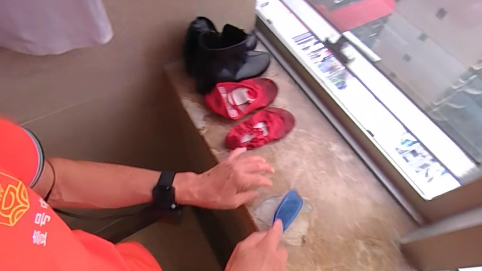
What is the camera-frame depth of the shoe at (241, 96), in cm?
63.2
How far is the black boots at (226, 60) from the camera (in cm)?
62.1
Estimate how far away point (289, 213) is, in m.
0.51
